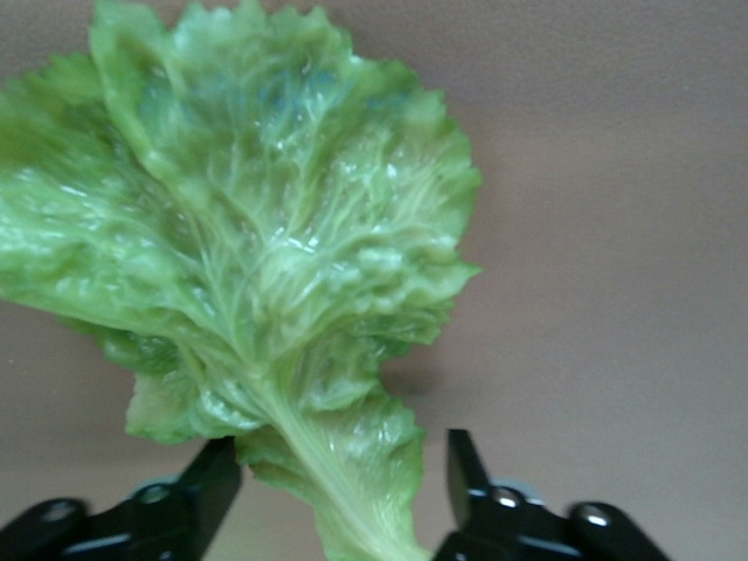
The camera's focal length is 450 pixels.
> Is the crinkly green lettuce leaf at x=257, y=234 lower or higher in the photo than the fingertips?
The crinkly green lettuce leaf at x=257, y=234 is higher in the photo.
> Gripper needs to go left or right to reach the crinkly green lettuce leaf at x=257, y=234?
Pretty sure it's left.
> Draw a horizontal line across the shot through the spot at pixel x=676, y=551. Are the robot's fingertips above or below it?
The robot's fingertips appear above the spot at pixel x=676, y=551 in the shot.
